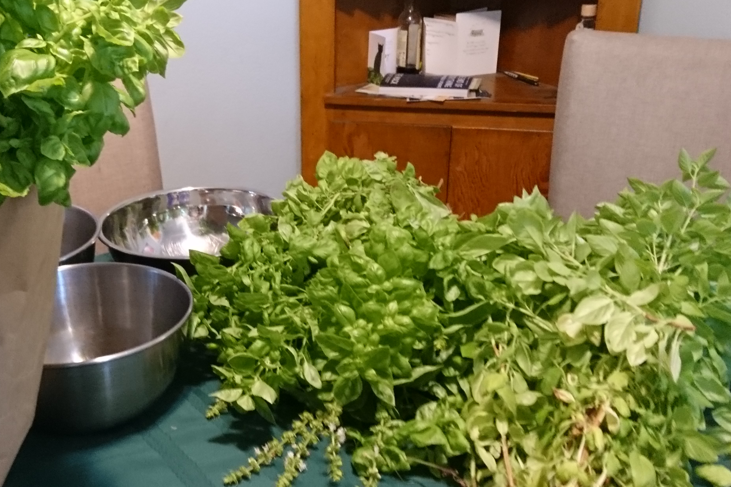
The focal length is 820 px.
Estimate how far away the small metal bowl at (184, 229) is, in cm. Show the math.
Edges: (110, 252), (271, 199)
Real span ≈ 25.6 cm
Apparent span = √((271 - 110)² + (252 - 199)²) = 169 px
Distance = focal length · real span / apparent span = 820 · 25.6 / 169 = 124.2 cm
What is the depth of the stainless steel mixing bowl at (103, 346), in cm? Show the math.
Edges: (108, 262), (108, 428)
Real span ≈ 18.5 cm
Apparent span = 428 - 262 = 166 px
Distance = focal length · real span / apparent span = 820 · 18.5 / 166 = 91.4 cm
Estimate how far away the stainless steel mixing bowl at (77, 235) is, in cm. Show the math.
Edges: (79, 206), (73, 263)
Real span ≈ 7.9 cm
Apparent span = √((79 - 73)² + (263 - 206)²) = 57 px
Distance = focal length · real span / apparent span = 820 · 7.9 / 57 = 113.6 cm
